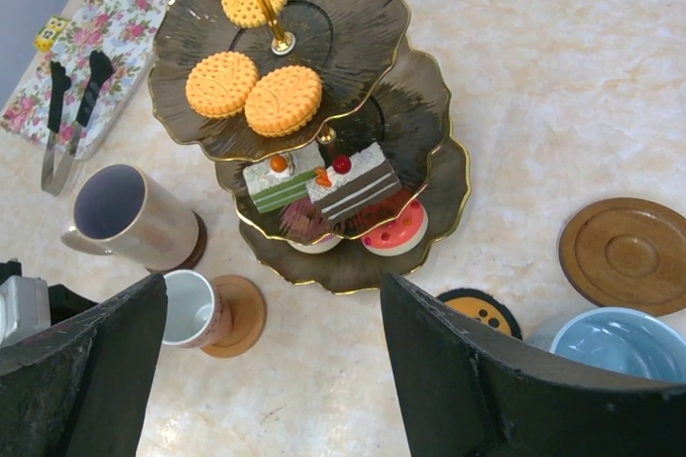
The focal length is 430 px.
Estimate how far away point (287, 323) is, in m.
0.451
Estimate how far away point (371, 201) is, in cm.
32.4
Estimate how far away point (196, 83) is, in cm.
27.4
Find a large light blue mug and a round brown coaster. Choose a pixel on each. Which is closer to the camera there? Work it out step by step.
Large light blue mug: at (619, 340), depth ~ 34.6 cm
Round brown coaster: at (242, 295), depth ~ 47.0 cm
Depths: 34.6 < 47.0
Answer: large light blue mug
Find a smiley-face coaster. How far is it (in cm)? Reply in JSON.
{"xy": [472, 302], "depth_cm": 40.7}
